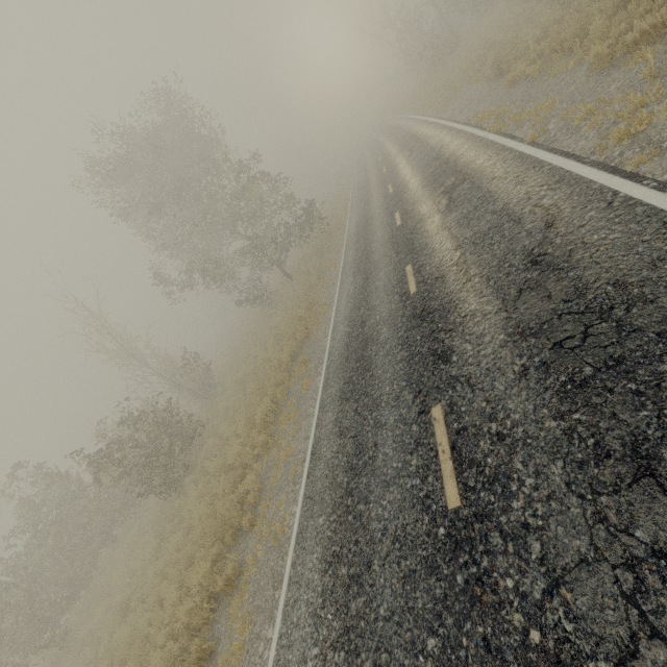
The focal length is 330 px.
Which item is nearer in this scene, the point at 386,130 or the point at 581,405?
the point at 581,405

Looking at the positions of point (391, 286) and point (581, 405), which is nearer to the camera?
point (581, 405)

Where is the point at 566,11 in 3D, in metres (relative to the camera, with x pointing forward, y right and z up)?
(11.19, 7.81, 10.79)

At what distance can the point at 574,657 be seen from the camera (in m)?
2.39

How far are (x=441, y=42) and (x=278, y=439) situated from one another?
33167 mm

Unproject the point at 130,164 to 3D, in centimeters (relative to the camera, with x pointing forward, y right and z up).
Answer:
(1880, -1142, 955)

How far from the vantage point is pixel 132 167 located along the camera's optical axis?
19.1 m

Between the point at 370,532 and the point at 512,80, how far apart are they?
48.5 ft

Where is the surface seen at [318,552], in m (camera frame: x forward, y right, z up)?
(5.31, -0.24, -3.49)

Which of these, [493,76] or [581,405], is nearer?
[581,405]

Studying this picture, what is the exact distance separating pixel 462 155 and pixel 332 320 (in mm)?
6912

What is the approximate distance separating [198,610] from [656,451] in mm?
9193

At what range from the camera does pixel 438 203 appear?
996 centimetres

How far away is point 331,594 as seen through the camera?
4.57 m

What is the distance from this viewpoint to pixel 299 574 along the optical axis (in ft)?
17.8

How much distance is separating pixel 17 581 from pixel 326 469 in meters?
19.8

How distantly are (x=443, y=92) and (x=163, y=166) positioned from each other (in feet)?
59.7

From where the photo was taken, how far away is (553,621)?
2.58 meters

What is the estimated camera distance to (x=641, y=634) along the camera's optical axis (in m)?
2.21

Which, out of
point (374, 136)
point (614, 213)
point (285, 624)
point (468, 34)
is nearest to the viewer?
point (614, 213)

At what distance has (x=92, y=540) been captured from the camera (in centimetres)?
1884

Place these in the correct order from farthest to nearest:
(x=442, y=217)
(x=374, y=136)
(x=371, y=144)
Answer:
(x=374, y=136) > (x=371, y=144) > (x=442, y=217)

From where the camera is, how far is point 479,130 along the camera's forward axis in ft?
36.6
